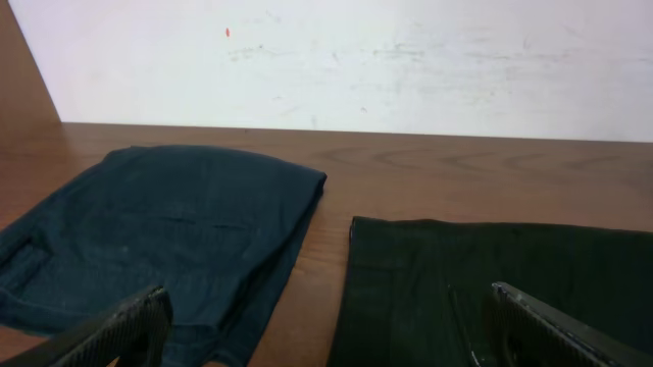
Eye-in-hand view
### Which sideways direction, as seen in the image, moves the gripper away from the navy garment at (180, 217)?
right

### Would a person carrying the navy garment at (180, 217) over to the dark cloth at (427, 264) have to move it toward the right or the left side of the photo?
right

